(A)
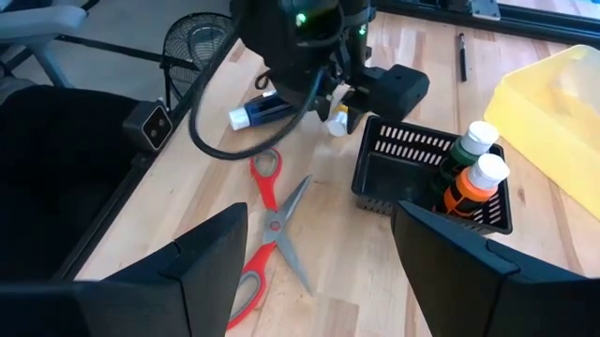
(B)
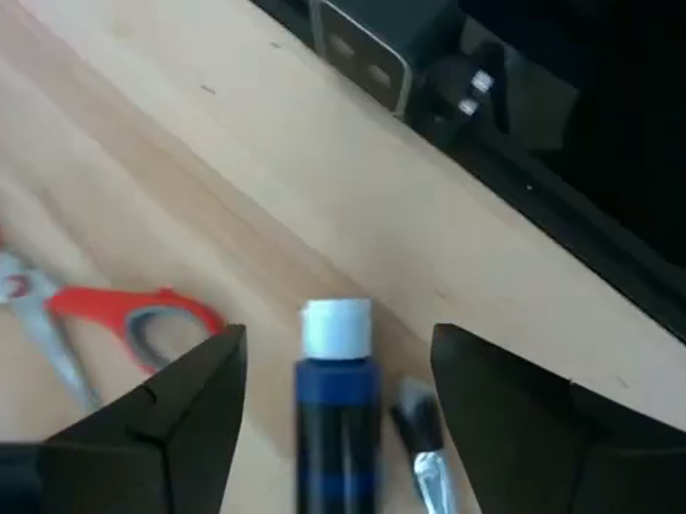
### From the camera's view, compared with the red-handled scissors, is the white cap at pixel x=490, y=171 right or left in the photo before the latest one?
right

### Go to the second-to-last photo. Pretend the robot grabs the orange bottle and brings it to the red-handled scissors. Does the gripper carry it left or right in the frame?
left

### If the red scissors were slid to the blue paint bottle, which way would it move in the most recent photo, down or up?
down

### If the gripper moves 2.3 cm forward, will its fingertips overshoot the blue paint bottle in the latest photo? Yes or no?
no

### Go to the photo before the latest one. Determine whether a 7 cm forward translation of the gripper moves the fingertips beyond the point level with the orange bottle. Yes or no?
no

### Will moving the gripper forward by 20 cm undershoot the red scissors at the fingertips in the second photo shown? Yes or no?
no

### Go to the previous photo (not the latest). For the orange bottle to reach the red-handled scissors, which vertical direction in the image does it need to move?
down

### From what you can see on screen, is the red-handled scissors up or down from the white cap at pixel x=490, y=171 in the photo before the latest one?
down

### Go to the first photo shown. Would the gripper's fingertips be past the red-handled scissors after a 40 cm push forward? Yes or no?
yes

